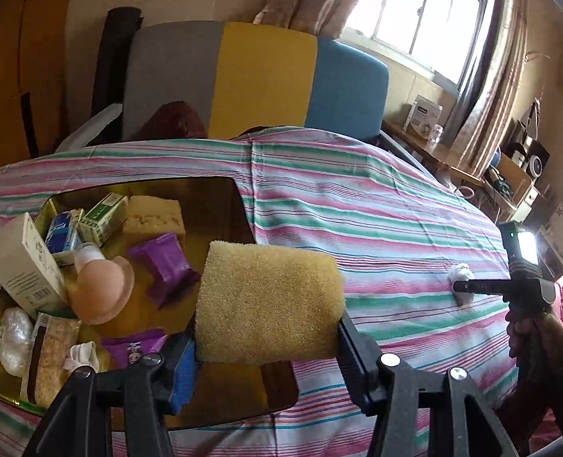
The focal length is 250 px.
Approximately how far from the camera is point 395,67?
1.14 m

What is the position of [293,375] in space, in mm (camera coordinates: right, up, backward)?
(9, -100, -149)

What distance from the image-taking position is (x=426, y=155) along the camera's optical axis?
0.99 m

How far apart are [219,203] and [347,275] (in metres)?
0.20

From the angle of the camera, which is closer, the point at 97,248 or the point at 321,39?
the point at 97,248

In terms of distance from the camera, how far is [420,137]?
118.6 centimetres

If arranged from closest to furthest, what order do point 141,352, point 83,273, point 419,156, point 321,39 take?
point 141,352 < point 83,273 < point 321,39 < point 419,156

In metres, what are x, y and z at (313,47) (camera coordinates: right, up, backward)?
(0.141, 0.758, -0.830)

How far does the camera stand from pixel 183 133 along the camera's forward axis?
2.529 feet

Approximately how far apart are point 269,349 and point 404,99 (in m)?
1.67

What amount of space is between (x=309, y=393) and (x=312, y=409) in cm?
1.6

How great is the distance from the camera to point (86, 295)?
16.7 cm

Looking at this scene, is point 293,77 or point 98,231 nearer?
point 98,231

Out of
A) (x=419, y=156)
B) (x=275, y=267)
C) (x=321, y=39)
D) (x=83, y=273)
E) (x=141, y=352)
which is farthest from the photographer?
(x=419, y=156)

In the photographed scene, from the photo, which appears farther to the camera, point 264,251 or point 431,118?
point 431,118

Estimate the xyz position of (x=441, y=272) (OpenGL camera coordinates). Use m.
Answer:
(0.291, -0.074, -0.378)

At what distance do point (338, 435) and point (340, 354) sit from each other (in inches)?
5.83

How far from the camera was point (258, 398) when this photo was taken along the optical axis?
177 mm

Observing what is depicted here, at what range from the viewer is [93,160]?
1.282 feet

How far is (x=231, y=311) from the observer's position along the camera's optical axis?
98 millimetres

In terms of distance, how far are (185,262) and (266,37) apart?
97.4cm

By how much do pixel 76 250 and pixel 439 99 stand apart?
76.72 inches

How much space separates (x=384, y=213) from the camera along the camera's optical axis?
0.47 m
